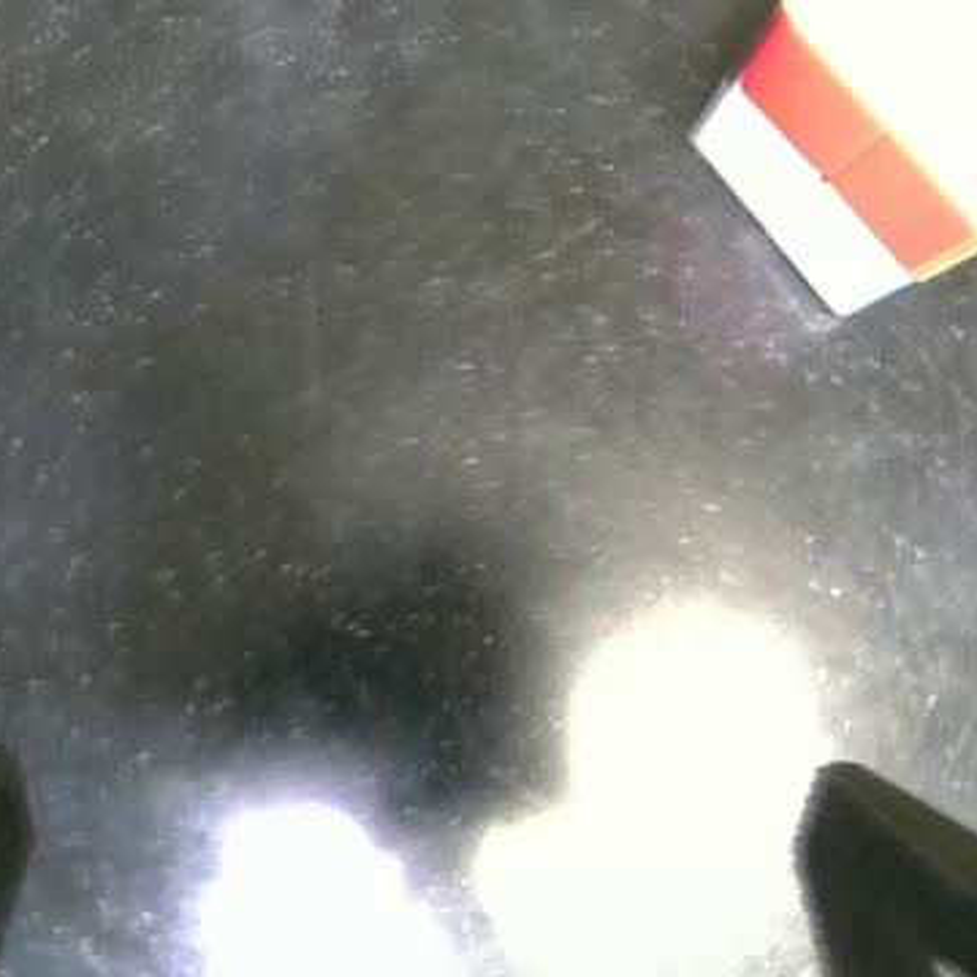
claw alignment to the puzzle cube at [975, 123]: 0.088 m right, then 0.060 m up
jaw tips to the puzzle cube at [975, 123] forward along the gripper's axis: 0.082 m
